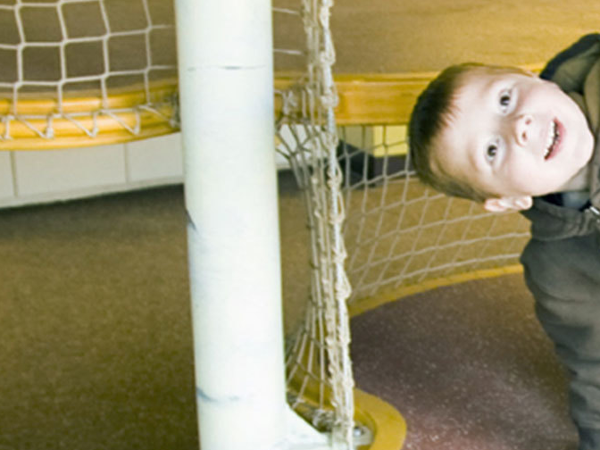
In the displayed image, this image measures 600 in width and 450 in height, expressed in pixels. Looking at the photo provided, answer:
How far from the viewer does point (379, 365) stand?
4.47 ft

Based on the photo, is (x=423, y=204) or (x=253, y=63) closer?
(x=253, y=63)

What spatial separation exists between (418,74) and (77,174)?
1679 millimetres

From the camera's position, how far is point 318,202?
1242mm

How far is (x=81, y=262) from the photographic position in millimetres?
2555

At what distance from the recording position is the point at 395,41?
1436mm

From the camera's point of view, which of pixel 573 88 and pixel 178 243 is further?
pixel 178 243

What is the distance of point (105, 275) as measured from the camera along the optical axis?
2.48 metres

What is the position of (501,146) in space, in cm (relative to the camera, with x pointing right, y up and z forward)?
(15, 6, 104)

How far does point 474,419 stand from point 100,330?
3.58ft

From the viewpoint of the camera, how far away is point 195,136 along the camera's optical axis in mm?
1110

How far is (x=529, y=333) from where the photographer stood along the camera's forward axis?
1.45 m

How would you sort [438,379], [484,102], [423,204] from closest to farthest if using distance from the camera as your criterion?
[484,102] → [438,379] → [423,204]

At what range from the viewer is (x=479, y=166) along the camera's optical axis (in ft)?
3.42

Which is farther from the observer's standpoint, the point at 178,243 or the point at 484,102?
the point at 178,243

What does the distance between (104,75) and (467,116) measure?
37cm

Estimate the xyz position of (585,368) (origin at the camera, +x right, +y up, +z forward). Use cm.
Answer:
(23, -12, 114)

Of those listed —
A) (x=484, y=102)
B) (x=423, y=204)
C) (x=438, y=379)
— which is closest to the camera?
(x=484, y=102)

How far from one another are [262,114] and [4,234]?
1.67 m

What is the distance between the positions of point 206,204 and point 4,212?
1.77 meters

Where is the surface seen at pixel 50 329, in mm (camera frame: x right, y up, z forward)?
(-377, -161, 2262)

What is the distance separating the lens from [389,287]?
1.77 metres
